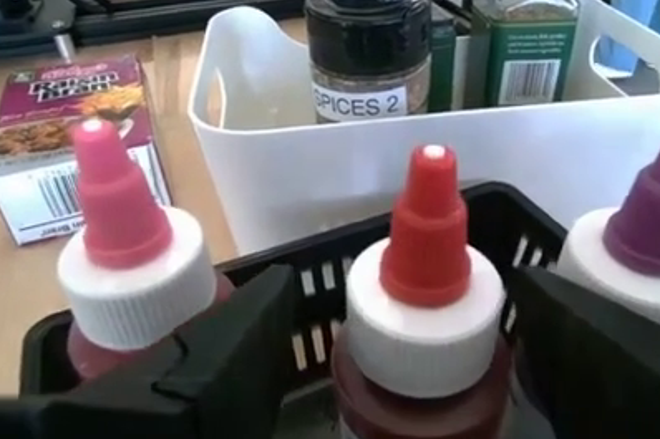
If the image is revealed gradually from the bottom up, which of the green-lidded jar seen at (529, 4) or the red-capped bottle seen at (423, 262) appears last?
the green-lidded jar
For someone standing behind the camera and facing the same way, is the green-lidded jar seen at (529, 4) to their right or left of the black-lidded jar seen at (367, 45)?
right
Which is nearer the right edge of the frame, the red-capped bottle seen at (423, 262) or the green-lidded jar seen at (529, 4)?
the green-lidded jar
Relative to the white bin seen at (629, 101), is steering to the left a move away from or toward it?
away from
